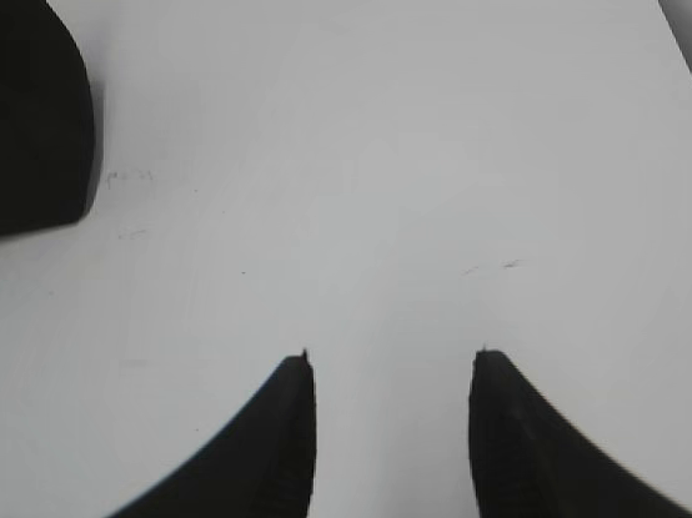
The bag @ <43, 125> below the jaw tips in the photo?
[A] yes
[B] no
B
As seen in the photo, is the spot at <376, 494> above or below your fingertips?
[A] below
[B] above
A
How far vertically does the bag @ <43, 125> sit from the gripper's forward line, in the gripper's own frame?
4 mm up.
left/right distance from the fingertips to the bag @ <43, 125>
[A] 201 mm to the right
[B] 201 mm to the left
B
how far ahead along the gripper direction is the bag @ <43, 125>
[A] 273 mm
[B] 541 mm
A
